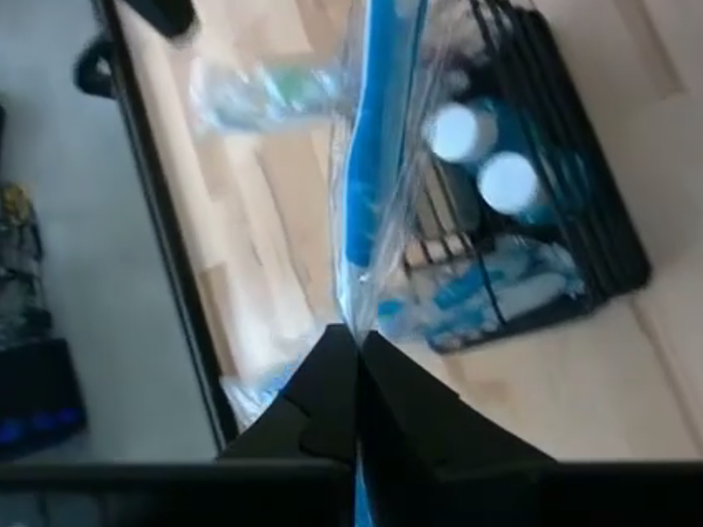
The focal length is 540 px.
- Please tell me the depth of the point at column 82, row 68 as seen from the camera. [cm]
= 60.9
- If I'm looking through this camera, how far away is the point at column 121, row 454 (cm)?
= 211.6
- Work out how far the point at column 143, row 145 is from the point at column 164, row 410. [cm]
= 158.9
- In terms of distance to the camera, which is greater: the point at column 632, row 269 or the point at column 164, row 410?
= point at column 164, row 410
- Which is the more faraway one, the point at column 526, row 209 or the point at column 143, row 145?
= point at column 143, row 145
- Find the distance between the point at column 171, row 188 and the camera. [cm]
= 55.4
